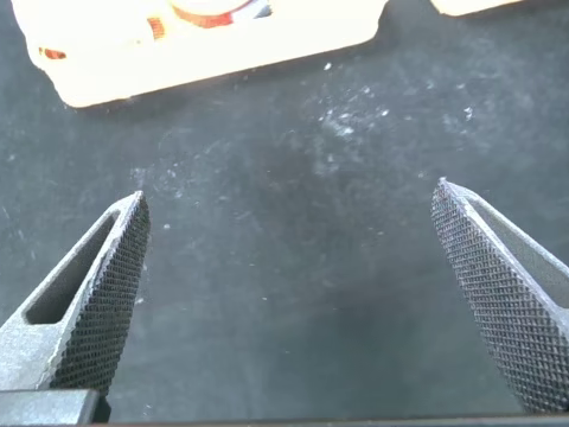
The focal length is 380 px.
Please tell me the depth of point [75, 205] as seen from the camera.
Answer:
Around 39.0 cm.
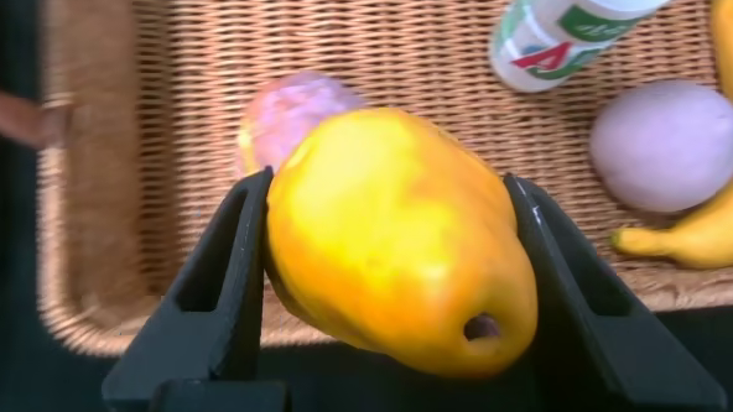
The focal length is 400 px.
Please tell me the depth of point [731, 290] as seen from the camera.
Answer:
Around 17.6 cm.
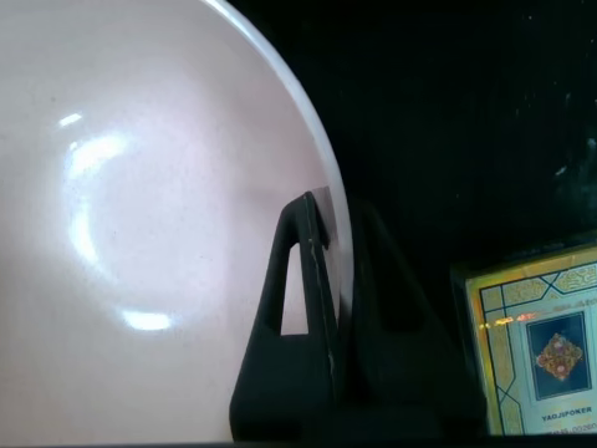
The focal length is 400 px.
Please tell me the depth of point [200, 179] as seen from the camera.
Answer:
Around 14.5 cm.
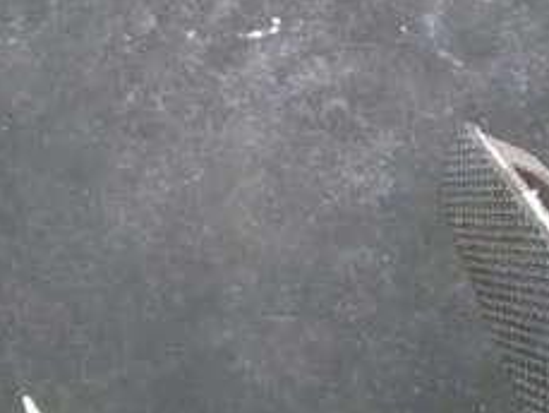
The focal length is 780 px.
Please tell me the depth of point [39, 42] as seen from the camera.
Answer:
Around 28.0 cm.
